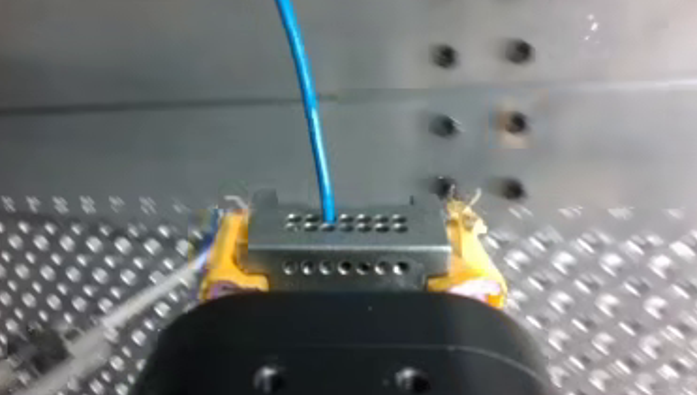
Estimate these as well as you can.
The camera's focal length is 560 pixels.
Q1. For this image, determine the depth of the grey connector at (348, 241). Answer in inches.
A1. Approx. 4.6 inches.

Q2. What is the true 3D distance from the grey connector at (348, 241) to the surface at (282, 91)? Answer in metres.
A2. Approx. 0.172 metres.

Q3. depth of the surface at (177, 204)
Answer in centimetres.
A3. Approx. 31.0 centimetres.

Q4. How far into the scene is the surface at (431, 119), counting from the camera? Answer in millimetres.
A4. Approx. 258 millimetres.

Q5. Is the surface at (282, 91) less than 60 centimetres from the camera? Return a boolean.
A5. True

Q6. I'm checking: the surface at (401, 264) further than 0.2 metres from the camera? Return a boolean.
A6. False

